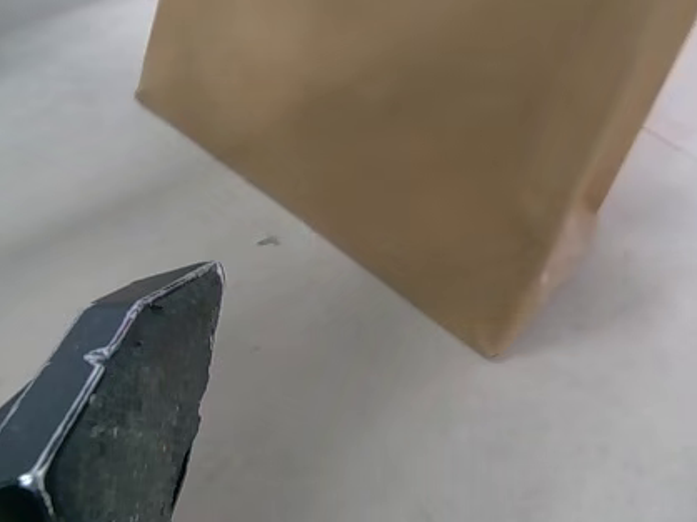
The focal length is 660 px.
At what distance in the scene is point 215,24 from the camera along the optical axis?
0.843 feet

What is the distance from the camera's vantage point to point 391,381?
0.222m

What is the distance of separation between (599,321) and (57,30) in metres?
0.285

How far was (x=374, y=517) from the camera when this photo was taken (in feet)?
0.633

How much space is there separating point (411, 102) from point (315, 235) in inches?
2.79

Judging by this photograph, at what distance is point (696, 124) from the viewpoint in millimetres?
338

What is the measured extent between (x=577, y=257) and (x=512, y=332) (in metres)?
0.056

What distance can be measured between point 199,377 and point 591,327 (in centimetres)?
18.4

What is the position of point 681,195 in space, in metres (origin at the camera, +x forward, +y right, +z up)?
(0.299, 0.158, 0.031)

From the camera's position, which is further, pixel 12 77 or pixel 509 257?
pixel 12 77

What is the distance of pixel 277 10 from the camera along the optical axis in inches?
9.30

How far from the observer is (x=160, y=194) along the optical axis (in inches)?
10.45

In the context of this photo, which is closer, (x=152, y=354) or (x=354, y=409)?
(x=152, y=354)

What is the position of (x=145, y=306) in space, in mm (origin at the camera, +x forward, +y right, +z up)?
(78, -23, -5)

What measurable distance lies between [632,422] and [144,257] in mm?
180

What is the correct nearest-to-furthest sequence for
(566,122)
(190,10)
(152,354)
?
(152,354)
(566,122)
(190,10)

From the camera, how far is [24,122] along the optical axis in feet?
0.926

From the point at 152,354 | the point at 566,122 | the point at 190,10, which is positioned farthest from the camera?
the point at 190,10

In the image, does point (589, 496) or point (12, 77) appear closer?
point (589, 496)

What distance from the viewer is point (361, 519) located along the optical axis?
192 mm

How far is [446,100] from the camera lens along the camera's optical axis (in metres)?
0.205

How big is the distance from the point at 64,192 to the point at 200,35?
0.267 ft

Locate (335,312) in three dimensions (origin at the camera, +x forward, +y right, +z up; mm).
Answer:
(238, -4, -18)
